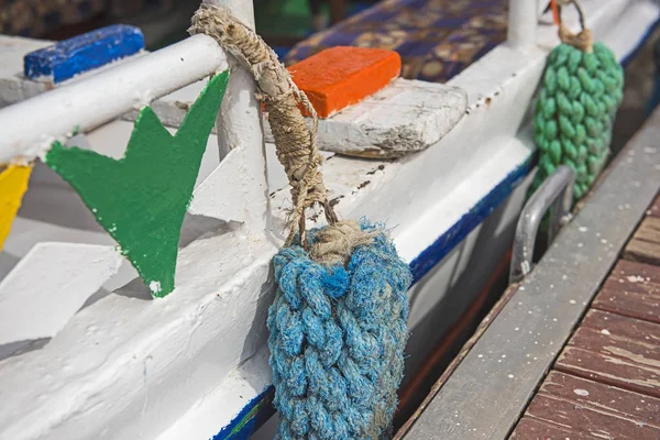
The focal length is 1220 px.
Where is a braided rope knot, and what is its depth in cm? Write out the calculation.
Location: (576, 111)
Edges: (576, 197), (590, 36)
Size in pixels = sqrt((590 - 576)^2 + (197 - 36)^2) = 162 px
Actual size: about 30.1 cm
Distance from the camera = focal length * actual size / size in pixels = 1220 * 30.1 / 162 = 226.7 cm
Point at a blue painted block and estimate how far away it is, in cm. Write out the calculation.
Location: (84, 53)
Edges: (24, 70), (142, 35)
Size in pixels = sqrt((142 - 24)^2 + (70 - 35)^2) = 123 px
Actual size: about 21.4 cm
Distance from the camera = focal length * actual size / size in pixels = 1220 * 21.4 / 123 = 212.3 cm
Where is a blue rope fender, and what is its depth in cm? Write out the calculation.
Location: (322, 275)
Edges: (223, 8), (365, 437)
Size in pixels = sqrt((365 - 223)^2 + (437 - 8)^2) = 452 px
Actual size: about 58.1 cm
Distance from the camera = focal length * actual size / size in pixels = 1220 * 58.1 / 452 = 156.8 cm
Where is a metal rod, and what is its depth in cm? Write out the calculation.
Location: (535, 216)
Edges: (509, 283), (569, 167)
Size in pixels = sqrt((569 - 509)^2 + (283 - 167)^2) = 131 px
Actual size: about 21.6 cm
Distance from the camera = focal length * actual size / size in pixels = 1220 * 21.6 / 131 = 201.2 cm
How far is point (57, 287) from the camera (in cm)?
142.1
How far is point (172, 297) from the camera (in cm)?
154.1
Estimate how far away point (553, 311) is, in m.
1.908
